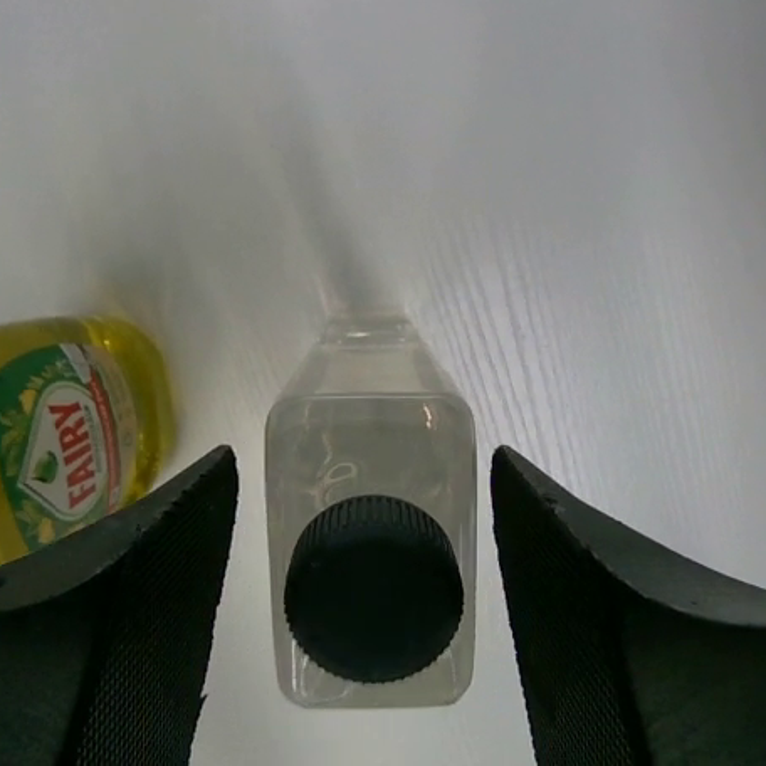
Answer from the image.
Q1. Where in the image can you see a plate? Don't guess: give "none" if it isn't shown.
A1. none

